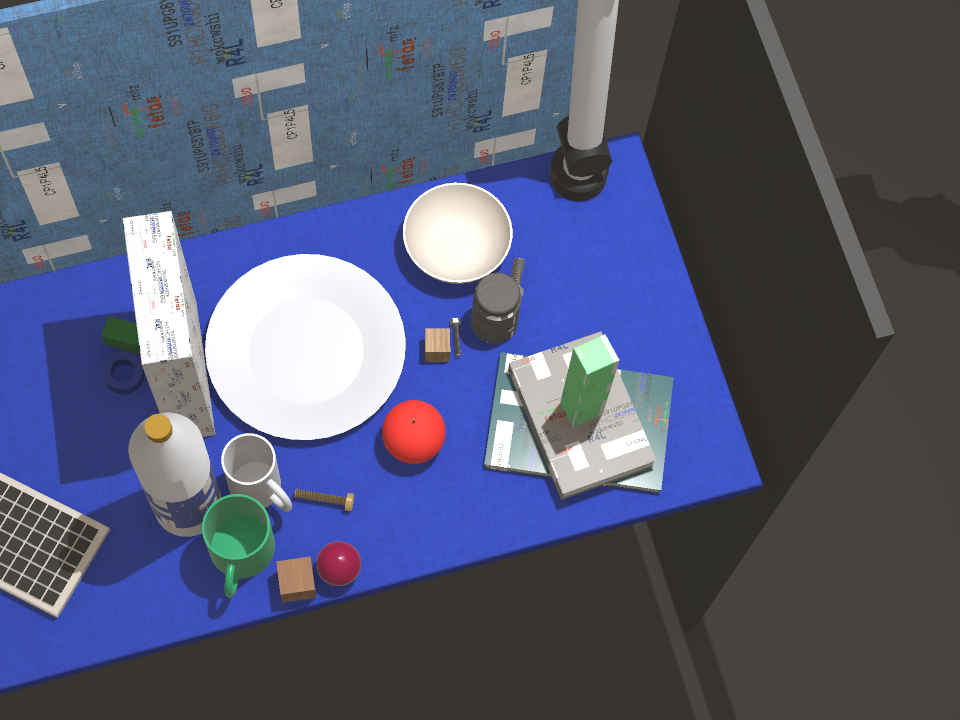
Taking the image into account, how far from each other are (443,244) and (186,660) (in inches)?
41.24

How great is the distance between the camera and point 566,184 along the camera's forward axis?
2512mm

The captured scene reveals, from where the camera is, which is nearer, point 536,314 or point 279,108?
point 536,314

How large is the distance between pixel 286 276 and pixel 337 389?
174 mm

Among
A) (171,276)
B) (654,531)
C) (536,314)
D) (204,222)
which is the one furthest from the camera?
(654,531)

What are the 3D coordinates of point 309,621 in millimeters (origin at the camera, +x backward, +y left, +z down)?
(-3192, 298, 458)

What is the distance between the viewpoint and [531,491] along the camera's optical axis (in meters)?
2.389

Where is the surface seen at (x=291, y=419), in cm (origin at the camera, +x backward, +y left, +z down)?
(-239.8, 24.8, 7.8)

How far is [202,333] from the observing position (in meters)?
2.450

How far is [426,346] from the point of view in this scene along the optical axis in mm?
2416

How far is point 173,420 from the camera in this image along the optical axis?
2.121 metres

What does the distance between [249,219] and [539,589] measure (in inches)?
32.50

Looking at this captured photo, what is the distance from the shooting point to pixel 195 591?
2.323 metres

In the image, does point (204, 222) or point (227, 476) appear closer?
point (227, 476)

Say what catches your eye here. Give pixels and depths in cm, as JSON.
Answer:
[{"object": "bottle", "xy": [174, 471], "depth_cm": 212.2}, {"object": "block", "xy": [437, 345], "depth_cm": 241.7}]

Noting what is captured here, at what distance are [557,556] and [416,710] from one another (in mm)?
371

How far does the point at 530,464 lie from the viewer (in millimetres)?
2385

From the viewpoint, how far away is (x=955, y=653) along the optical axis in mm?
3217
